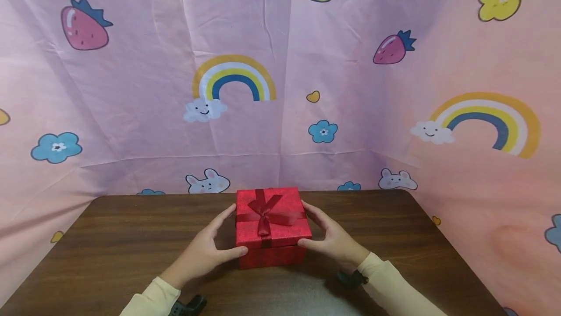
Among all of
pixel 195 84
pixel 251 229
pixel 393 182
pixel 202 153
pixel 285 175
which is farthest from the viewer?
pixel 393 182

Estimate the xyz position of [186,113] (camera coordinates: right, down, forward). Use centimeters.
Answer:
(-24.5, -11.6, 50.6)

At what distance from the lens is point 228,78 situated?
0.47 meters

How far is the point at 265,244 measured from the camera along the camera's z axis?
0.41 meters

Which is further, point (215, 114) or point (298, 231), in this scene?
point (215, 114)

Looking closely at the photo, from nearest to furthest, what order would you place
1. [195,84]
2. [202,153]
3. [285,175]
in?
1. [195,84]
2. [202,153]
3. [285,175]

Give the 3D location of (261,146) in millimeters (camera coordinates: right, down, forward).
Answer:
(-76, -33, 582)

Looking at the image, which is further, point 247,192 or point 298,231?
point 247,192

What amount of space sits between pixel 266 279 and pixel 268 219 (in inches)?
6.50

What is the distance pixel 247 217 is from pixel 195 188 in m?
0.30

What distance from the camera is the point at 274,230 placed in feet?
1.37

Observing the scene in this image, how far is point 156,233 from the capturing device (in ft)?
1.79

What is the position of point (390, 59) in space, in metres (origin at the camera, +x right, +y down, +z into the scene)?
(0.250, -0.265, 0.517)

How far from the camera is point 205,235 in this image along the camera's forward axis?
0.39m

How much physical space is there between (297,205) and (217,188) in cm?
30.5

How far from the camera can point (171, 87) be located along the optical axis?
46.4 centimetres

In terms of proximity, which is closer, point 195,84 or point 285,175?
point 195,84

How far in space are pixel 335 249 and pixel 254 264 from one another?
0.621ft

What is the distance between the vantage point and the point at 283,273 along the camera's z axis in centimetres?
48.9

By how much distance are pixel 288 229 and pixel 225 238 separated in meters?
0.18

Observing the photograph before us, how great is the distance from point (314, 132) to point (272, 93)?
171 mm

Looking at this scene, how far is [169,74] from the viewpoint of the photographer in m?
0.45

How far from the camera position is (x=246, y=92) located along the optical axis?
0.49m
